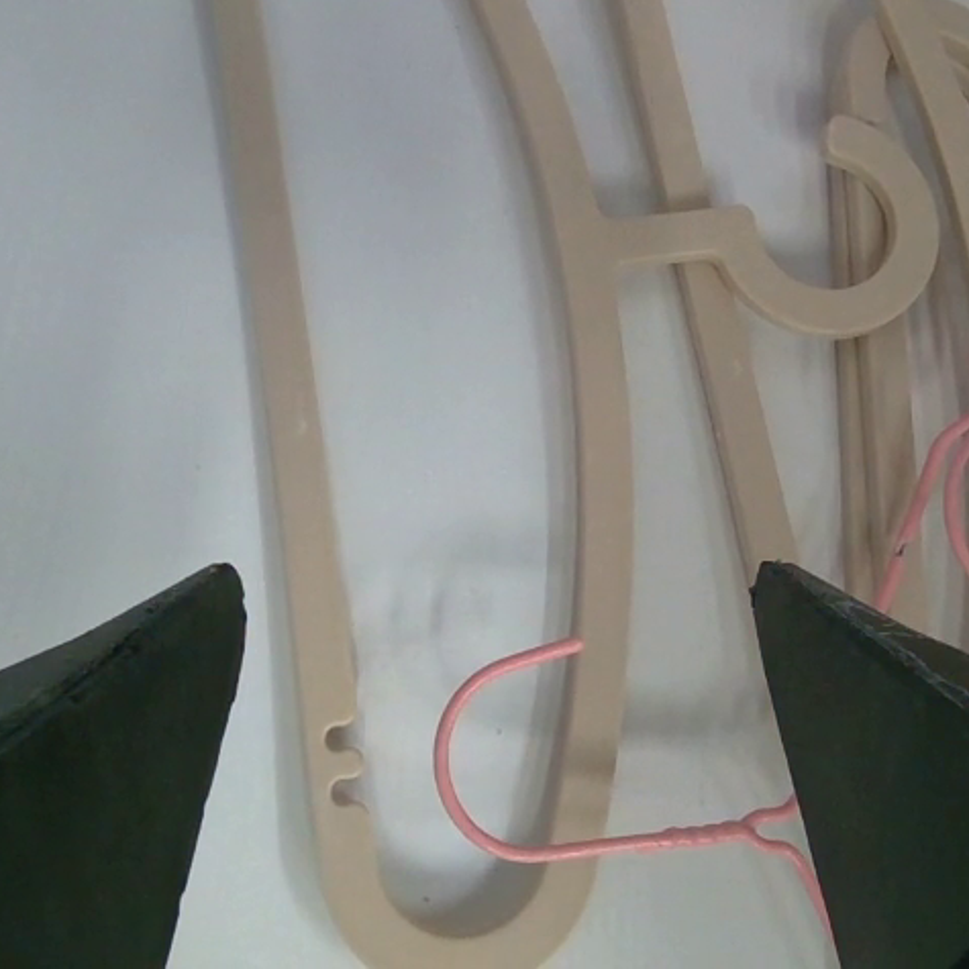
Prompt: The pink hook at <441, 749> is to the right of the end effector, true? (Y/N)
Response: N

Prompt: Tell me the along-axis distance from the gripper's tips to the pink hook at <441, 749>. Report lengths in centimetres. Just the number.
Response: 1.8

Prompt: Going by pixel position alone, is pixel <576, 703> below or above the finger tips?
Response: below

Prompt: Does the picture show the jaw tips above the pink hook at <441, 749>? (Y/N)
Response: Y

